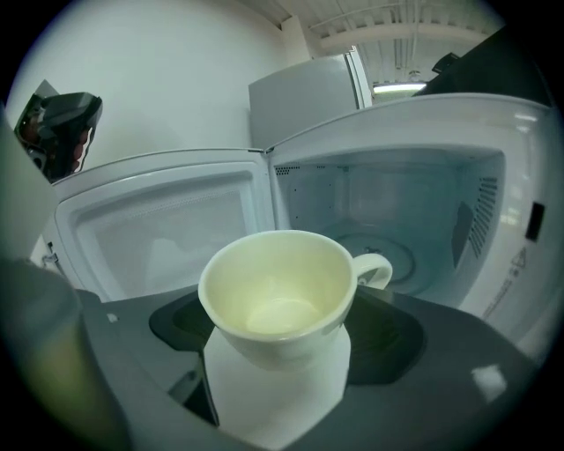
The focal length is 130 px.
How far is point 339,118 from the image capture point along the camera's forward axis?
112mm

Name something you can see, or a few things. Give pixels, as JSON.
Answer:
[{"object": "cup", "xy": [278, 292]}]

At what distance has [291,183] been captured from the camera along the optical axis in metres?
0.279

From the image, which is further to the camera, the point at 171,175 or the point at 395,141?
the point at 171,175

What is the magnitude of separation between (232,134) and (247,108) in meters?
0.235

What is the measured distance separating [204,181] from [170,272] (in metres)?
0.146

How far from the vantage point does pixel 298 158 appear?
7.39 inches

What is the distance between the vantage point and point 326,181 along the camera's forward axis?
13.82 inches

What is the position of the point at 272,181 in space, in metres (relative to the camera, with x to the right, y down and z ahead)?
(-0.018, -0.075, 0.253)

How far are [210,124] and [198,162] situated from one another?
608mm

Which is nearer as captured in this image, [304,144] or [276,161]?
[304,144]

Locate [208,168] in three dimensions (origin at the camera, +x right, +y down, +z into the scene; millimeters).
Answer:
(-108, -76, 173)

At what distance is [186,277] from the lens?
6.87 inches

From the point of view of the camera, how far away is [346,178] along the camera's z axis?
38.2 cm

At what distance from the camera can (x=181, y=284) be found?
0.554 ft

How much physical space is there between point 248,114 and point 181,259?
2.981 feet

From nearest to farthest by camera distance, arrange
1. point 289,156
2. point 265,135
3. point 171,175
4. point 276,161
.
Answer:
point 171,175, point 289,156, point 276,161, point 265,135

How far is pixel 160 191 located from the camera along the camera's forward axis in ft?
0.448
